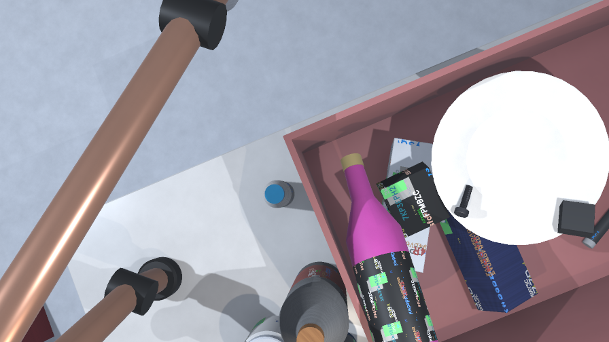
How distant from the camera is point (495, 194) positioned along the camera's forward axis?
69.5 cm

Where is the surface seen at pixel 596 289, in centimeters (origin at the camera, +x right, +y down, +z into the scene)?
(45.9, 18.7, 77.5)

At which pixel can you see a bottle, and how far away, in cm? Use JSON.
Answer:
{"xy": [383, 265], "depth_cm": 60.1}

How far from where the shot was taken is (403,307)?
1.906 feet

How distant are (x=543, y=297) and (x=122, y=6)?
1.565 m

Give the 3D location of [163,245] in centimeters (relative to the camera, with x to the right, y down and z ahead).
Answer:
(-24.8, 13.2, 86.6)

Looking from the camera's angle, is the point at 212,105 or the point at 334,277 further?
the point at 212,105

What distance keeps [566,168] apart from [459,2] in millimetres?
1105

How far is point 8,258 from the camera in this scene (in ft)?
5.537

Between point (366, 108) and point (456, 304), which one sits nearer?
point (366, 108)

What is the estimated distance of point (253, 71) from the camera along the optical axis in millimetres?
1664

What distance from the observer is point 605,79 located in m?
0.828

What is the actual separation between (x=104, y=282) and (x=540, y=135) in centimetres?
74.8

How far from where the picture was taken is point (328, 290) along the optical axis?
61.5 centimetres

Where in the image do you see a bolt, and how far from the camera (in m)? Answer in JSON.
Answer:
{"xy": [464, 203], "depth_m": 0.677}

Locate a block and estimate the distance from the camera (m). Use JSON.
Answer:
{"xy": [576, 218], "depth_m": 0.651}

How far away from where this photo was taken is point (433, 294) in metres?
0.829

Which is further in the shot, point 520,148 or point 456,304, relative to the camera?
point 456,304

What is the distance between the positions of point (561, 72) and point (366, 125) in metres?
0.341

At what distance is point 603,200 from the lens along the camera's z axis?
0.819 meters
